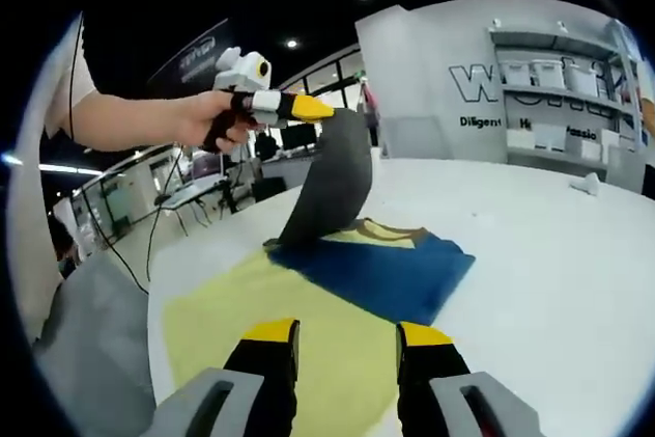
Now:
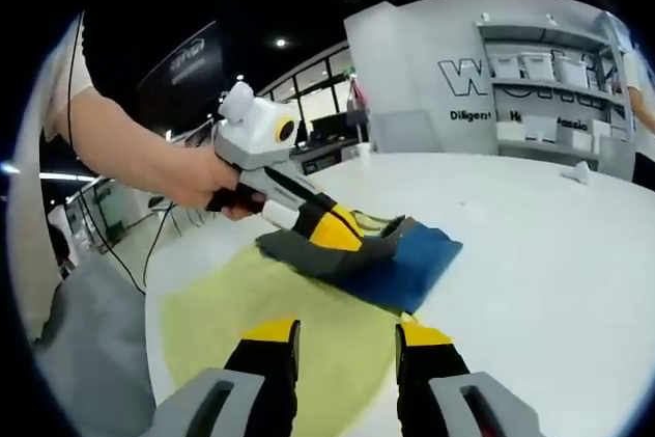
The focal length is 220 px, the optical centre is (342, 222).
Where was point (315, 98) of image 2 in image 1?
[325, 100]
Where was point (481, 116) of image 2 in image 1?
[491, 123]
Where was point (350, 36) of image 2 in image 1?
[362, 39]
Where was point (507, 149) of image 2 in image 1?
[516, 158]
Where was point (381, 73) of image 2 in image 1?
[392, 77]
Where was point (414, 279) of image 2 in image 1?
[426, 293]
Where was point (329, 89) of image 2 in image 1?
[339, 92]
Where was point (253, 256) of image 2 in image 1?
[261, 262]
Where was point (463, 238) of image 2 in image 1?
[476, 250]
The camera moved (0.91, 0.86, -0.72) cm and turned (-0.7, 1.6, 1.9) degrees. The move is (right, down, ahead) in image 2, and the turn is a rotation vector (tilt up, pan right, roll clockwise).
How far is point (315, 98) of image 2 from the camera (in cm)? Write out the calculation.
Same point in image 1: (325, 100)
Lens distortion: too large to triangulate
Depth by eye ≈ 386.0 cm
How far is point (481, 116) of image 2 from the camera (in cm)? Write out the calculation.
Same point in image 1: (491, 123)
Lens distortion: too large to triangulate
Depth by eye ≈ 187.5 cm
